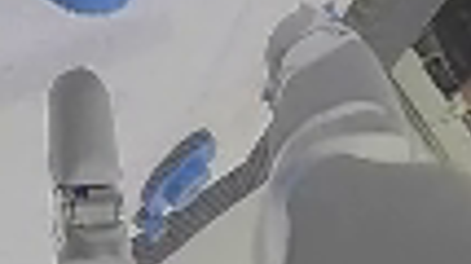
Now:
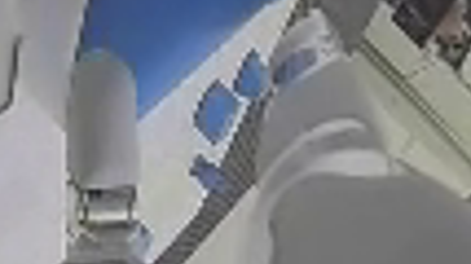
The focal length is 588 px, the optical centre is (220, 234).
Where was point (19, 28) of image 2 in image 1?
out of view
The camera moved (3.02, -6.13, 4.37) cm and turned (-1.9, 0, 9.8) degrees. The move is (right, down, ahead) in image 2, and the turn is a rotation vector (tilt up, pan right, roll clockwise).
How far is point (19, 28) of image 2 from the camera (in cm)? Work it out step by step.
Match in image 1: out of view, so can't triangulate
Depth by eye ≈ 12.3 cm
